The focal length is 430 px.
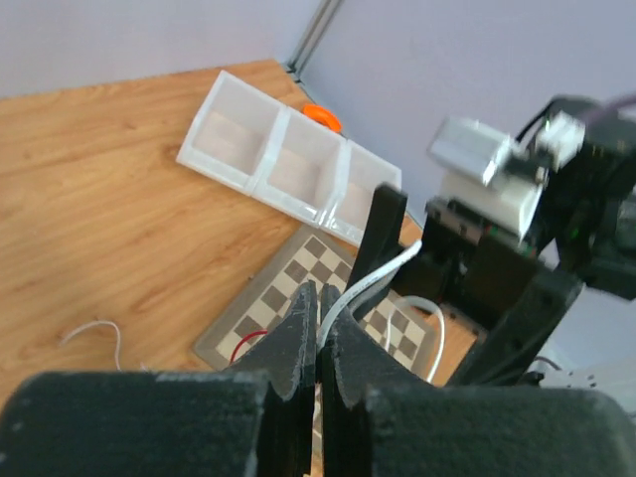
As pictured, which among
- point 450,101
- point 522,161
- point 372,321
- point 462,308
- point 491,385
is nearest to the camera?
point 522,161

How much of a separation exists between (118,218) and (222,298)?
17.1cm

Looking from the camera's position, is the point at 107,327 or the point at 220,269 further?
the point at 220,269

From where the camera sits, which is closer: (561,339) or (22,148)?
(22,148)

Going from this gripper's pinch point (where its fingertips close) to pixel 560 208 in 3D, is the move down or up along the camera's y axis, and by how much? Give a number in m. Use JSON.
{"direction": "up", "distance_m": 0.041}

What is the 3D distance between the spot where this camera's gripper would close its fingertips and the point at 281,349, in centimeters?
6.1

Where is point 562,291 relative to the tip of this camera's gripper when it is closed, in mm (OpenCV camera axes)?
(132, 10, 79)

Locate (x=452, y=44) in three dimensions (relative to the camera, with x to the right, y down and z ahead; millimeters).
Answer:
(245, -353, 777)

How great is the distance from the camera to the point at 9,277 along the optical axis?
1.532 feet

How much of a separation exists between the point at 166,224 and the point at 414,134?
54.2cm

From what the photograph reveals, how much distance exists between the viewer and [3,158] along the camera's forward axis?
53.1 cm

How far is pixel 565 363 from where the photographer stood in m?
0.879

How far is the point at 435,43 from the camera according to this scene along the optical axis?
0.794m

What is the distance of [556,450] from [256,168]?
64.2 cm

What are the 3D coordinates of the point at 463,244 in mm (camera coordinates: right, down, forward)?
(98, 4, 289)

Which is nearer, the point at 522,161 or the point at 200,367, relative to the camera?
the point at 522,161

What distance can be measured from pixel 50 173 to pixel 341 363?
0.595 m

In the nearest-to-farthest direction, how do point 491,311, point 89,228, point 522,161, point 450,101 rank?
1. point 522,161
2. point 491,311
3. point 89,228
4. point 450,101

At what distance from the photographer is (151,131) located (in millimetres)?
666

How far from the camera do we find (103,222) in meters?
0.553

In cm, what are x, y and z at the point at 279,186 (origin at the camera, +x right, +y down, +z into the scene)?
(-6.5, -8.9, 73.7)

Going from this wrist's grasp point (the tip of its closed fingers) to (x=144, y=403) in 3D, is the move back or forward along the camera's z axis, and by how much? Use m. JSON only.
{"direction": "back", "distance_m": 0.116}

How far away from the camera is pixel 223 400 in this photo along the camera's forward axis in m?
0.033

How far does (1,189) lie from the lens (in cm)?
51.1

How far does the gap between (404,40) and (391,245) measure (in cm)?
66.7

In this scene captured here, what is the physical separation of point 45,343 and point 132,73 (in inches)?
17.69

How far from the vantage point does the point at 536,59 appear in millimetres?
706
